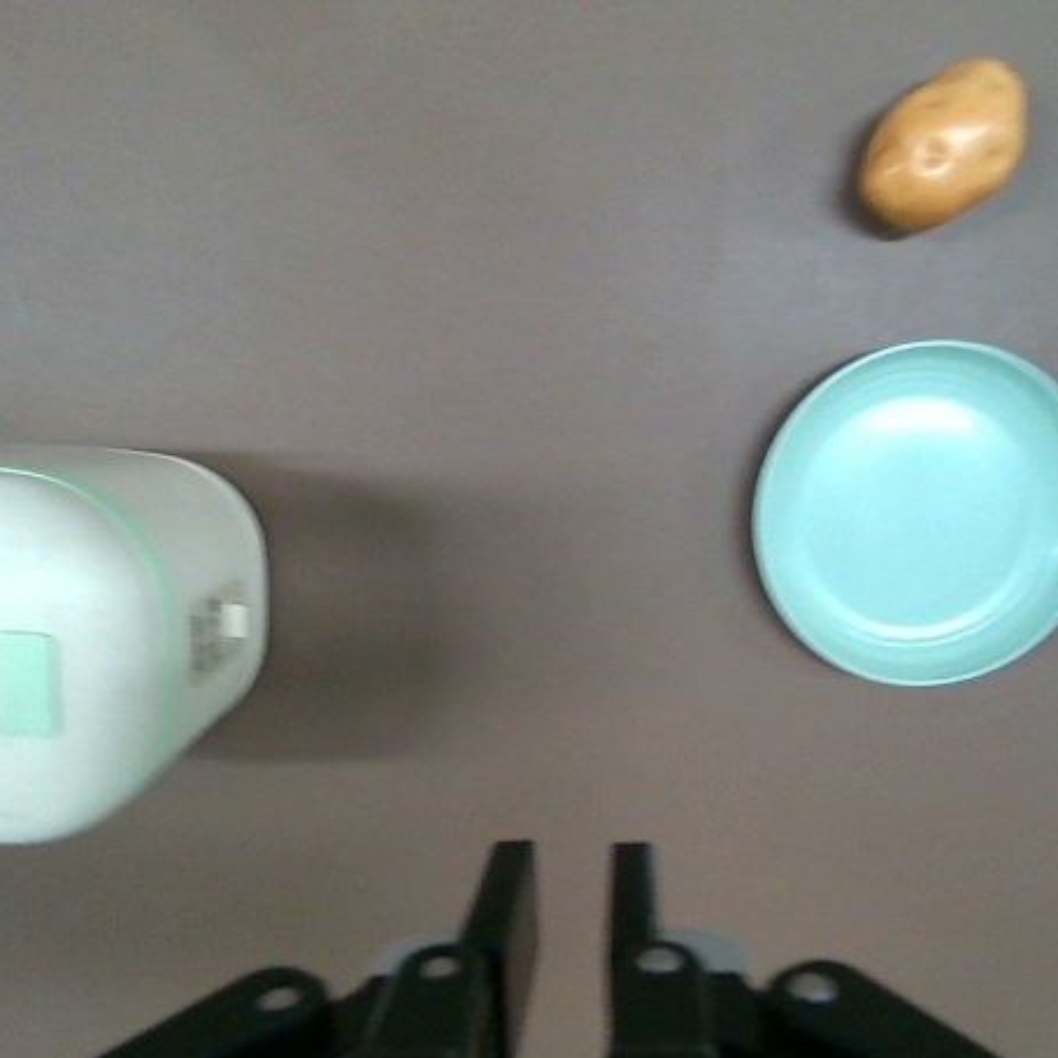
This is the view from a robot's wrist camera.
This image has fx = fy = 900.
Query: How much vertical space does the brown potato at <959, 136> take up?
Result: ~51 millimeters
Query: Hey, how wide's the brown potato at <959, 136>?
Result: ~65 millimeters
